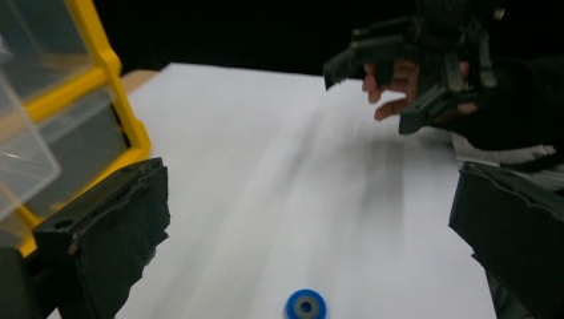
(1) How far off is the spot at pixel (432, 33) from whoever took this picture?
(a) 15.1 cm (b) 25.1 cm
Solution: b
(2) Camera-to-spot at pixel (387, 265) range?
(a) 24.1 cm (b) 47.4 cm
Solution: a
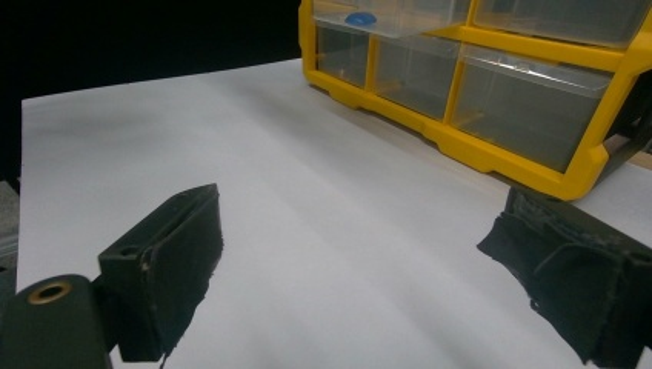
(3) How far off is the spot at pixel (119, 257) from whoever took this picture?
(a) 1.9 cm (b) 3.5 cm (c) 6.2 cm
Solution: c
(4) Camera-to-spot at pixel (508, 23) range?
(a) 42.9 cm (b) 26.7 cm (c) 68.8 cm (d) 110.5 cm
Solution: b
